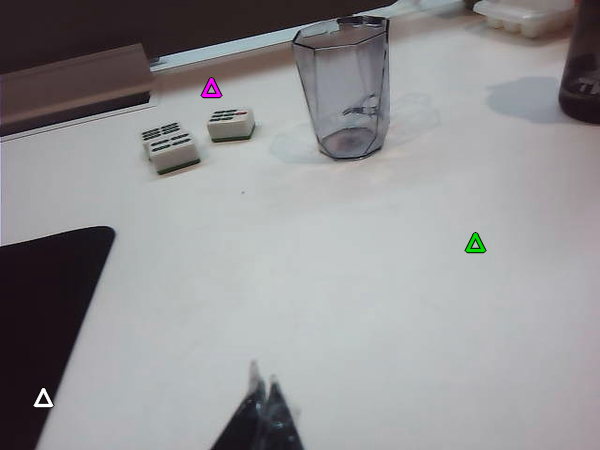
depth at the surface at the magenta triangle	0.593 meters.
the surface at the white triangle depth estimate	0.236 meters.
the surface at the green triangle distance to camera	0.278 meters.
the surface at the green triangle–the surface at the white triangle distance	0.272 meters.
